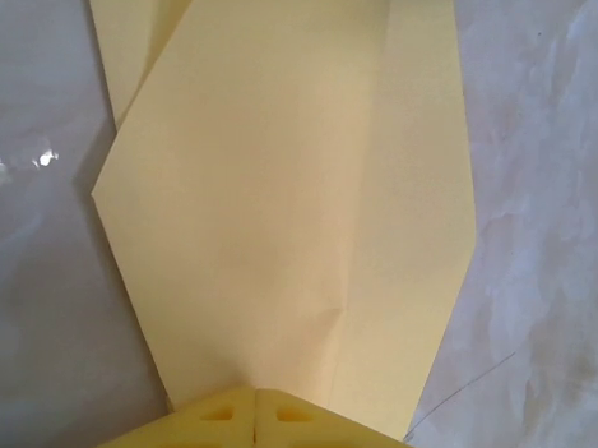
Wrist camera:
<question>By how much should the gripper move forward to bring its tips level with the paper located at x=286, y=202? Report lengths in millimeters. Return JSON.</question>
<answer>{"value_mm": 19}</answer>
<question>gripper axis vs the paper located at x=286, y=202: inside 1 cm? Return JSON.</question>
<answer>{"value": false}</answer>
